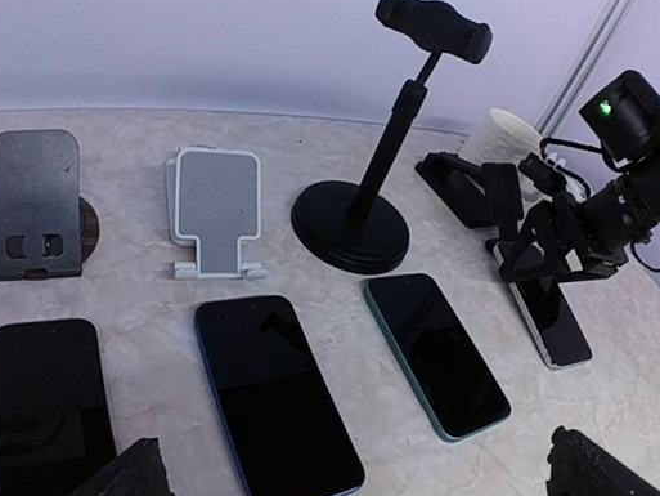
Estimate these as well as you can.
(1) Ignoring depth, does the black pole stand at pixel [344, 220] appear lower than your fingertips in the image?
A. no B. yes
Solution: A
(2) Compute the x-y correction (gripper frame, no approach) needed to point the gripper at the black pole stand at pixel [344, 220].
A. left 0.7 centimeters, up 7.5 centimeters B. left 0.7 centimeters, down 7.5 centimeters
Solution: B
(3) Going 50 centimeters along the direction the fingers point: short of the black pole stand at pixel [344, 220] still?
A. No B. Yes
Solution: A
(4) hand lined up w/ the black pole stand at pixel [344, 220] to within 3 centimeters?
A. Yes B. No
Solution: B
